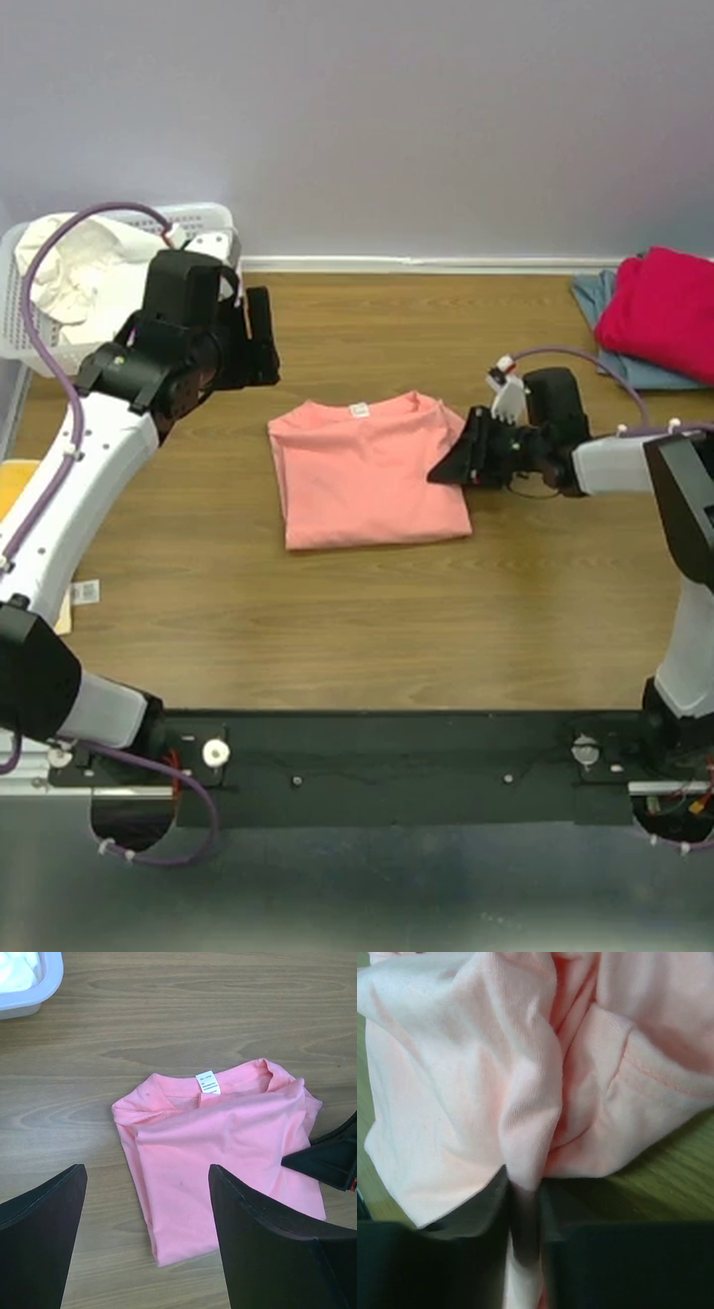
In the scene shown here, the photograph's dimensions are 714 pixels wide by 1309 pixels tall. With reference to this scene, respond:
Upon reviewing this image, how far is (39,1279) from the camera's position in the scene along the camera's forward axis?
90mm

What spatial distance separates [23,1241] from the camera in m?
0.079

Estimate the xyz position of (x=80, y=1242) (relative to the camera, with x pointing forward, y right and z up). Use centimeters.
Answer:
(35.0, -12.1, -14.0)

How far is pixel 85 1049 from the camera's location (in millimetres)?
364

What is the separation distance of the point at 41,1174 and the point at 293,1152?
0.325 m

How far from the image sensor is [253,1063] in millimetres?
418

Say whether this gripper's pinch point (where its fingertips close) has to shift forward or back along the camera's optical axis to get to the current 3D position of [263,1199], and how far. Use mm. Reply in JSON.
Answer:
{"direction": "back", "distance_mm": 50}

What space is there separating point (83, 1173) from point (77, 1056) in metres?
0.258

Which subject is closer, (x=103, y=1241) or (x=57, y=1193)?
(x=57, y=1193)

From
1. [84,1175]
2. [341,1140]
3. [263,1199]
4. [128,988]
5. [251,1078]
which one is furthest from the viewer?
[251,1078]

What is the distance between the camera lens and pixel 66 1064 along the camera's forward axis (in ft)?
1.172

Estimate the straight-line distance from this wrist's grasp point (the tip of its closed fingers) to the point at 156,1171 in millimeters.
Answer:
211

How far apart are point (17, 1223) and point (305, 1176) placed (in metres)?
0.402

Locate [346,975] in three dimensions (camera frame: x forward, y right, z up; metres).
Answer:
(0.474, 0.262, 0.243)

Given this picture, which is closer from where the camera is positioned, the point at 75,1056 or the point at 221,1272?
the point at 75,1056

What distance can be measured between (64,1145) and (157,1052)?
0.559 feet

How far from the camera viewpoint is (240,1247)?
97 millimetres

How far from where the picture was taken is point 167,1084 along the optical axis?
386 millimetres

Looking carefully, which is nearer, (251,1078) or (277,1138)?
(277,1138)

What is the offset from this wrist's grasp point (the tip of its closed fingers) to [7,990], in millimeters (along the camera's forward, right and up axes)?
(102, -137, 146)

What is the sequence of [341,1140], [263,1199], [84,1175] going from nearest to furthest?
[263,1199] → [84,1175] → [341,1140]

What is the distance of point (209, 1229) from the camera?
36.2 cm

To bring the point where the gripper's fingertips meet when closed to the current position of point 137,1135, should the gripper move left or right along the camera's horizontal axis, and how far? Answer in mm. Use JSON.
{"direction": "left", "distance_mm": 33}

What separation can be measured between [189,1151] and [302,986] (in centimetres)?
31.0

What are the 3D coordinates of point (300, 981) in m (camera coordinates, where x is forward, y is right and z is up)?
(0.451, 0.183, 0.225)

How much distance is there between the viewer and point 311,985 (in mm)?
456

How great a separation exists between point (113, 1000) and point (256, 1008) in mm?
204
